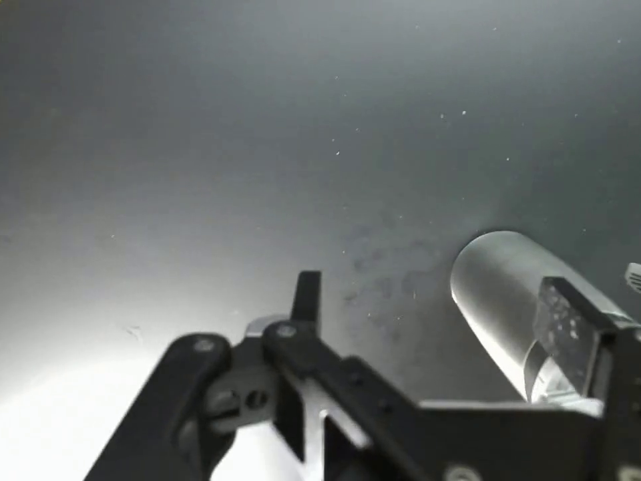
proximity winner the surface at (410, 199) vs the surface at (519, 308):
surface at (519, 308)
the surface at (439, 152) camera range (centimeters):
45.4
sensor-to-surface at (260, 401) distance (centimeters):
11.7
est. distance the surface at (49, 319) to the surface at (439, 152) (centimeters):
43.1
